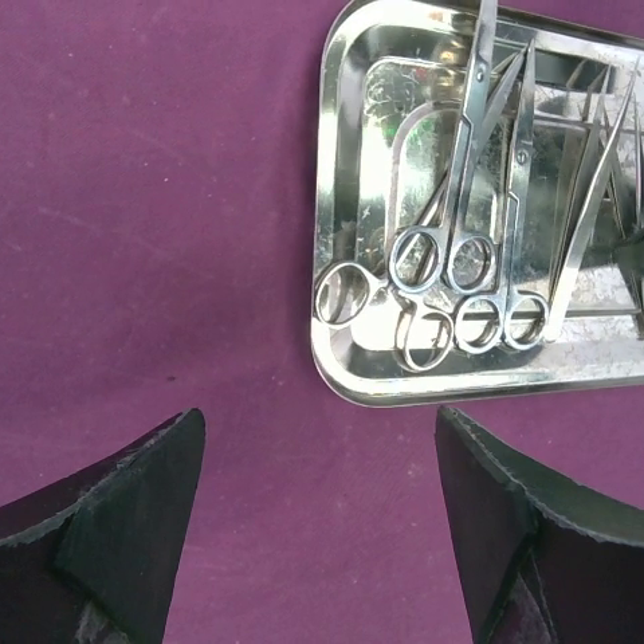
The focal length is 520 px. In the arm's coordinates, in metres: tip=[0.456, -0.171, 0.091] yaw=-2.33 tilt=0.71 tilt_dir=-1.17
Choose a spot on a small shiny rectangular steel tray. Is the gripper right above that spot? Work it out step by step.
Small shiny rectangular steel tray: pixel (396, 54)
Where the gripper would land: (269, 352)
Error right in the picture: about 0.052 m
Error up in the picture: about 0.118 m
Picture right, in the arm's axes = (cos(yaw), sin(yaw)) = (cos(-2.33), sin(-2.33)) = (-0.688, -0.725)
Picture up, in the arm's axes = (-sin(yaw), cos(yaw)) = (0.725, -0.688)
Move = error right * picture right + error up * picture up = 0.052 * (-0.688, -0.725) + 0.118 * (0.725, -0.688) = (0.050, -0.119) m
Target = tip + move = (0.456, -0.171) + (0.050, -0.119) = (0.506, -0.290) m
Length of the move = sqrt(0.050^2 + (-0.119)^2) = 0.129 m
Lined up (within 0.02 m)? 0.129 >= 0.02, so no
